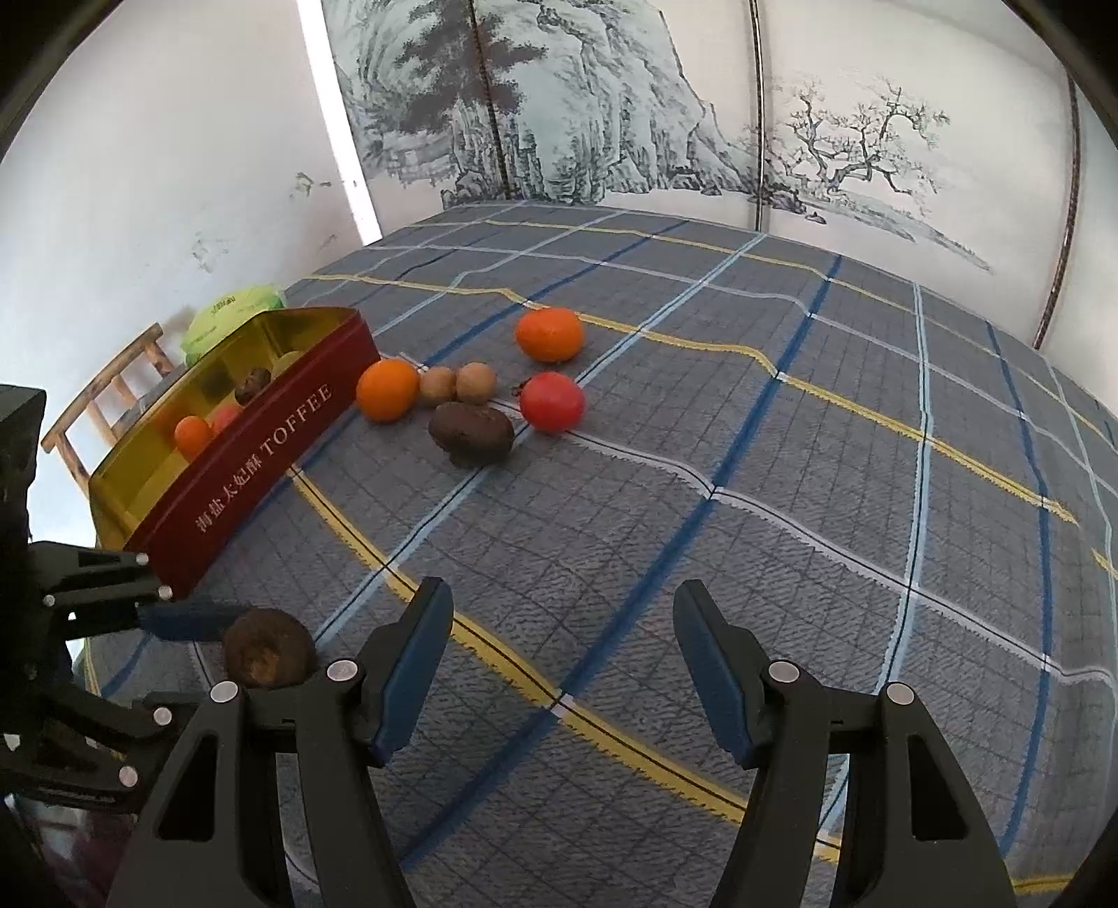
How wide must the gripper open to fit around the red ball at (x=553, y=405)? [cm] Reply in plain English.
That'd be about 3.2 centimeters.
Please compare the red ball at (x=553, y=405) and the dark-brown fruit at (x=270, y=651) and say which is nearer to the camera. Reply in plain English.
Pretty sure it's the dark-brown fruit.
